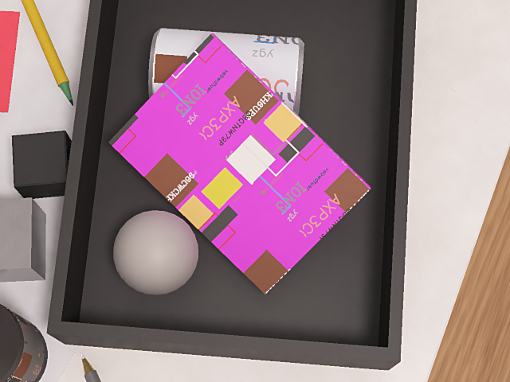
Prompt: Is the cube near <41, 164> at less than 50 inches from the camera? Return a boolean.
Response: True

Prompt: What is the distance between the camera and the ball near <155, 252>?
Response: Around 31.1 inches

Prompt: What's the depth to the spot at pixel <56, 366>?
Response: Around 33.0 inches

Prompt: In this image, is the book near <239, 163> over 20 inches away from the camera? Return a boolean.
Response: True

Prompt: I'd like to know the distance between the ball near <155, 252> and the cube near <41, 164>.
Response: Around 4.9 inches

